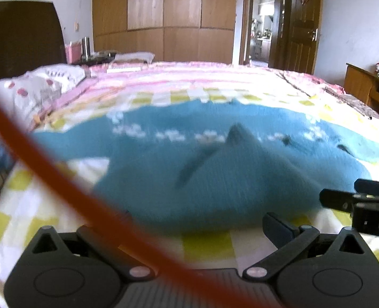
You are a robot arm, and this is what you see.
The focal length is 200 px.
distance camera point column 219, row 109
approx. 47.5 cm
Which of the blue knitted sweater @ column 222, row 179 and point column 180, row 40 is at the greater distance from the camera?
point column 180, row 40
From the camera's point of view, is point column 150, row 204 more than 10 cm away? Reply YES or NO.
YES
